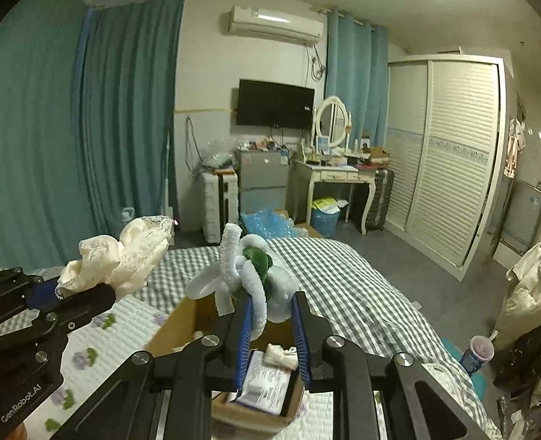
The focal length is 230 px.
### Find the distance between the point at x=384, y=258 and the camera. Answer in inches. Round it. Tell me briefly.
73 inches.

### Is the flat packet at x=265, y=386 in excess of 6 inches from the lens? Reply YES or NO.
YES.

### Which is closer: the floral quilt at x=93, y=356, the grey checked blanket at x=347, y=285? Answer in a sentence.
That's the floral quilt.

### How far off is the dressing table at x=332, y=173 from whoever took this picture in inches? Round it. Tell me briefly.
Around 76 inches.

### Estimate the true distance between the floral quilt at x=93, y=356 and the grey checked blanket at x=347, y=285. Answer in inches. Round it. Answer in a sentence.
My estimate is 23 inches.

### How far into the scene is the box at x=175, y=330, counting from the camera in inches? Round it. Answer in a sentence.
The box at x=175, y=330 sits about 12 inches away.

### I'd like the distance from the camera to the point at x=444, y=338. Answer in inches. Round it. Tell me briefly.
Approximately 39 inches.

### What's the depth to the point at x=261, y=170 in inches? Round it. Answer in a sentence.
I'd estimate 70 inches.

